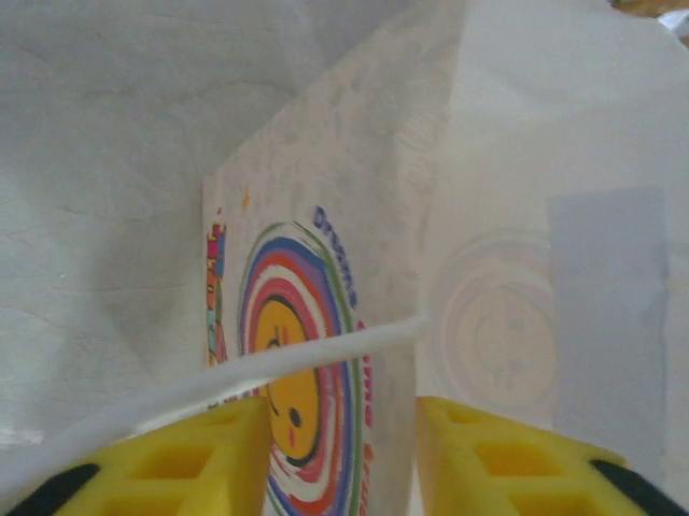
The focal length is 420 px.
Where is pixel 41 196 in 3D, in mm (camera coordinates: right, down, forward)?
(-195, -42, 275)

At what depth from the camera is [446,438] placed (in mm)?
71

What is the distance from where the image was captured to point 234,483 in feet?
0.21

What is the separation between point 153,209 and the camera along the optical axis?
30.6cm

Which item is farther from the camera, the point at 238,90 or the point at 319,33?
the point at 319,33

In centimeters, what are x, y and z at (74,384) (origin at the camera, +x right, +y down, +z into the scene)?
(-17.9, 8.5, 28.4)

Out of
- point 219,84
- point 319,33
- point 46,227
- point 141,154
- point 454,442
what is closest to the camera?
point 454,442

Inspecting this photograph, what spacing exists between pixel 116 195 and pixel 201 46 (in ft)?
0.43

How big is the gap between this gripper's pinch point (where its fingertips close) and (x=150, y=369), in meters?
0.26

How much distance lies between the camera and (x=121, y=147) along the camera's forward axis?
0.972 ft

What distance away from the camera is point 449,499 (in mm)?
67

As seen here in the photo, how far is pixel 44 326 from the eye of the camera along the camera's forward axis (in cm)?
27.6

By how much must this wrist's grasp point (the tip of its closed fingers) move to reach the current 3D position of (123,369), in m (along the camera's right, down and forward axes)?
(-0.153, 0.043, 0.204)

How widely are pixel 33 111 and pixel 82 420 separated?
20.7 cm

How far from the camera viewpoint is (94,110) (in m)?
0.29

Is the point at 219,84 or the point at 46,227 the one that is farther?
the point at 219,84

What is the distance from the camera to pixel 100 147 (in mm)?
291

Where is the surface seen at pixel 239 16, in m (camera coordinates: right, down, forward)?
(-0.079, -0.194, 0.335)

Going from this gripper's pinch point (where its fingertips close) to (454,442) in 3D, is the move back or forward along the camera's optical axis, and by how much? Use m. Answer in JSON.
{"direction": "back", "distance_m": 0.023}

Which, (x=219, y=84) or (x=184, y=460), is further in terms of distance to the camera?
(x=219, y=84)

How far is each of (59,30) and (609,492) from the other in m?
0.37

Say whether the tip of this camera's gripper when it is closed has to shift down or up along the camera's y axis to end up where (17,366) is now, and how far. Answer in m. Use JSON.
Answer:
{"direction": "down", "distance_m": 0.034}

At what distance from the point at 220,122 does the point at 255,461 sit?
298 millimetres

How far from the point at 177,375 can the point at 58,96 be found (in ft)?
0.69

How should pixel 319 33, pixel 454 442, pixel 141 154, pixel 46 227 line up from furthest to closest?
pixel 319 33 > pixel 141 154 > pixel 46 227 > pixel 454 442

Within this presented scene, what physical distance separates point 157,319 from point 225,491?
27.3cm

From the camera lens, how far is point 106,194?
0.959 ft
